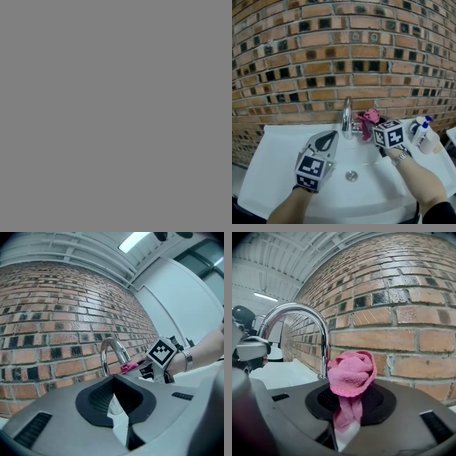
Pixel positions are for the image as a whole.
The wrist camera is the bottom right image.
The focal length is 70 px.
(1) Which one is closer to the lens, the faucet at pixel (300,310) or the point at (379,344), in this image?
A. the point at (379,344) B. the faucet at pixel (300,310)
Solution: B
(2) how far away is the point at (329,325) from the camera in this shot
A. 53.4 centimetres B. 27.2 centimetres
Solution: B
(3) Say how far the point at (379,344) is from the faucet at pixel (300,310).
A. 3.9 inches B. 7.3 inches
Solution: B
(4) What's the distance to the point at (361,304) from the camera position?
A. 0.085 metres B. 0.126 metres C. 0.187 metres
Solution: C
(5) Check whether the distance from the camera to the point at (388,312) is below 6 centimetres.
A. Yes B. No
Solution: B
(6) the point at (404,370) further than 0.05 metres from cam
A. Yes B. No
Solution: A
